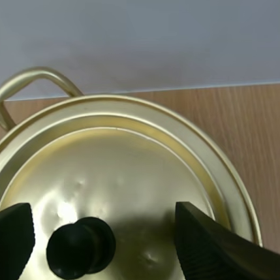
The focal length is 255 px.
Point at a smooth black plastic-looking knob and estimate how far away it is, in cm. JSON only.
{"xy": [81, 246], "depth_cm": 11.2}
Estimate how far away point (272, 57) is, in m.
0.174
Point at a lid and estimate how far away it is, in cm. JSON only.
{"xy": [114, 162], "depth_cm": 14.4}
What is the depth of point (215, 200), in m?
0.130
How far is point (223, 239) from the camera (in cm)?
7.6
